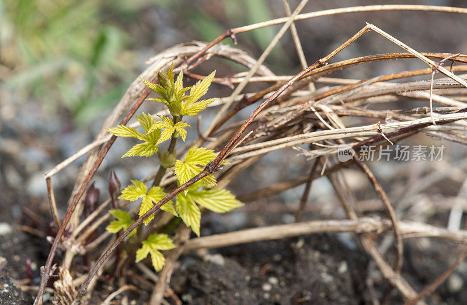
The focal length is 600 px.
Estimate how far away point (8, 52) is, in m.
0.694
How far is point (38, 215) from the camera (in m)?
0.521
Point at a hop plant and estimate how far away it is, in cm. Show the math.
Pixel: (167, 160)
Edges: (160, 269), (173, 63)
Apparent size = sqrt((173 - 160)^2 + (269 - 63)^2) = 206 px
Actual size ≈ 13.1 cm
Depth = focal length * actual size / apparent size = 600 * 13.1 / 206 = 38.2 cm
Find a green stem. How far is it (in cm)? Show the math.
Pixel: (170, 152)
Edges: (156, 186), (180, 115)
Apparent size = sqrt((180 - 156)^2 + (186 - 115)^2) = 75 px
Actual size ≈ 5.0 cm
Depth = focal length * actual size / apparent size = 600 * 5.0 / 75 = 40.0 cm
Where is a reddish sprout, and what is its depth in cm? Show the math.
Pixel: (114, 187)
Edges: (113, 170), (114, 208)
Apparent size = sqrt((114 - 113)^2 + (208 - 170)^2) = 38 px
Actual size ≈ 2.6 cm
Depth = focal length * actual size / apparent size = 600 * 2.6 / 38 = 41.1 cm
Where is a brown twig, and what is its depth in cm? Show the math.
Pixel: (306, 190)
Edges: (297, 222), (318, 157)
Apparent size = sqrt((318 - 297)^2 + (222 - 157)^2) = 68 px
Actual size ≈ 5.4 cm
Depth = focal length * actual size / apparent size = 600 * 5.4 / 68 = 47.6 cm
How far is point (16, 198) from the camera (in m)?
0.536
